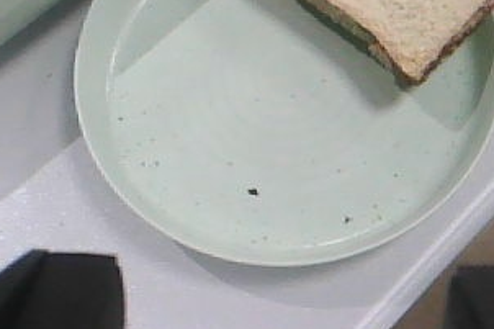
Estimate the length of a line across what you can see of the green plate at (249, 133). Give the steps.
Physical size ≈ 17.6 cm
Edges: (87, 19), (454, 184)
Size in pixels = √((454 - 87)² + (184 - 19)²) = 402 px
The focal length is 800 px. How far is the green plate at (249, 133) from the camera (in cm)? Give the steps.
Depth = focal length · physical size / size in pixels = 800 · 17.6 / 402 = 35.0 cm
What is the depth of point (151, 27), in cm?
37.3
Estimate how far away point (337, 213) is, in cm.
33.3
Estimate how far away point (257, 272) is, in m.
0.331
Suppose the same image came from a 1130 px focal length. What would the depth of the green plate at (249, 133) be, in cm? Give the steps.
Depth = focal length · physical size / size in pixels = 1130 · 17.6 / 402 = 49.5 cm
